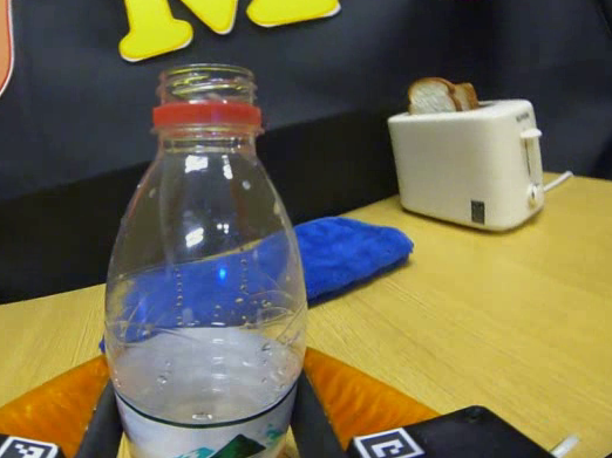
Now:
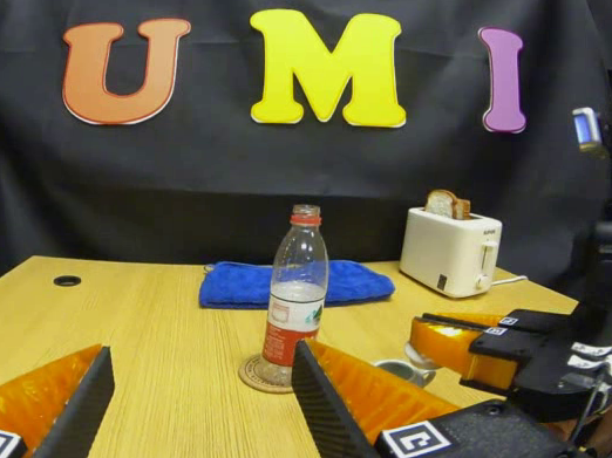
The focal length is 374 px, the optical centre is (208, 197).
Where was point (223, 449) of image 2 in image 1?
out of view
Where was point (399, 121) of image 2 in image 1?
[330, 7]
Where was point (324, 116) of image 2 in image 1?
[222, 26]
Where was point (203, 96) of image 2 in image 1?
[55, 53]
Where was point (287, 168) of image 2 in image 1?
hidden
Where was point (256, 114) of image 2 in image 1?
[128, 52]
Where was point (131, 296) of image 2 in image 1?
[22, 349]
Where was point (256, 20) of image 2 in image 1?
out of view
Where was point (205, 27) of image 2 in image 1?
out of view
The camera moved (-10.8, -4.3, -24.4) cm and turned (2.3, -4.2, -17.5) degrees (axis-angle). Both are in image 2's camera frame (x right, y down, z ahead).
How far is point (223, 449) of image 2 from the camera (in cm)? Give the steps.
Same point in image 1: out of view, so can't triangulate
Depth ~ 23.9 cm
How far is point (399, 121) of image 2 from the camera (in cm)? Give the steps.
Same point in image 1: (330, 7)
Lens distortion: too large to triangulate
Depth ~ 71.2 cm
